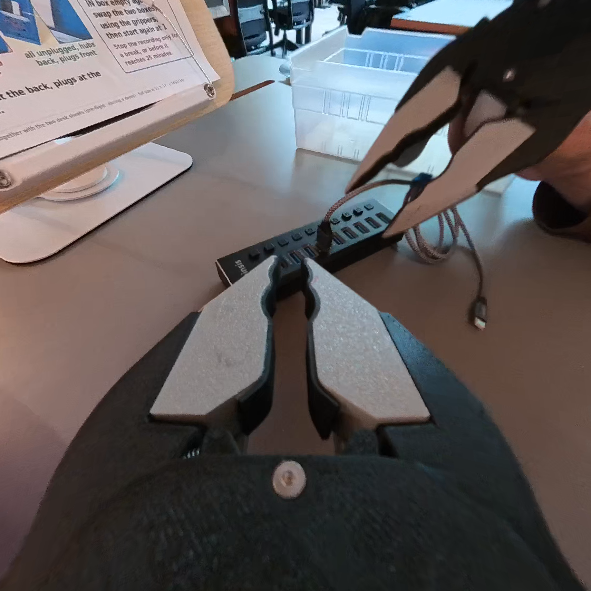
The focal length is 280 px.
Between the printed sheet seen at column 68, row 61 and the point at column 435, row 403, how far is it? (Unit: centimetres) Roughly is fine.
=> about 30 cm
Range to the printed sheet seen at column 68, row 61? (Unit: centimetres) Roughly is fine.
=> about 19 cm
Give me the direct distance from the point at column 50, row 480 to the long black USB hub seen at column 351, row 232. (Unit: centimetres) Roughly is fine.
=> about 25 cm
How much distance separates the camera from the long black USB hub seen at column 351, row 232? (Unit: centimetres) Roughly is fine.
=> about 24 cm
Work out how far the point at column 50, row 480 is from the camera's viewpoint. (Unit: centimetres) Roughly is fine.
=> about 15 cm
